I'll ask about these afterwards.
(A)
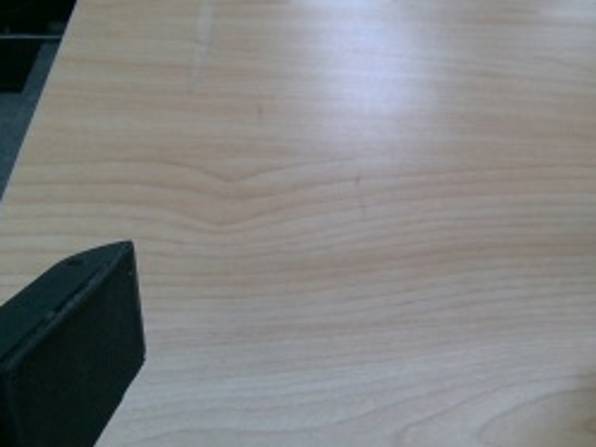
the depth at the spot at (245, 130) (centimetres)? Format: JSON {"answer_cm": 25.4}
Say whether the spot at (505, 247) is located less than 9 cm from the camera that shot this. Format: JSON {"answer": false}
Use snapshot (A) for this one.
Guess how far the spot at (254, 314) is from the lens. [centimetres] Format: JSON {"answer_cm": 19.0}
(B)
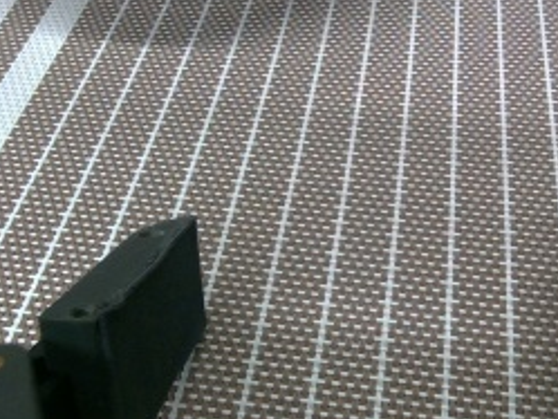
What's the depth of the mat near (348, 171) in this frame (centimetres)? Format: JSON {"answer_cm": 11.9}
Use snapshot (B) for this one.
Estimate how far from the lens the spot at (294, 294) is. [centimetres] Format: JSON {"answer_cm": 10.5}
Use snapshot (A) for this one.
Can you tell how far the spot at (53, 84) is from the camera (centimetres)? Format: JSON {"answer_cm": 26.7}
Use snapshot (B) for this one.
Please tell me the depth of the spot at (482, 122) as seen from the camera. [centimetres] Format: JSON {"answer_cm": 12.1}
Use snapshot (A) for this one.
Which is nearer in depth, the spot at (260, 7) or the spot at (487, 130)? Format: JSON {"answer": "spot at (487, 130)"}
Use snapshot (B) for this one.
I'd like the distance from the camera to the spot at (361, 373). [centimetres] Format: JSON {"answer_cm": 9.5}
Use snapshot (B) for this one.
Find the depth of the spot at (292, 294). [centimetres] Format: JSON {"answer_cm": 10.5}
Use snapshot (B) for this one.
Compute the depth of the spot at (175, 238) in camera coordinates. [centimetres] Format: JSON {"answer_cm": 8.2}
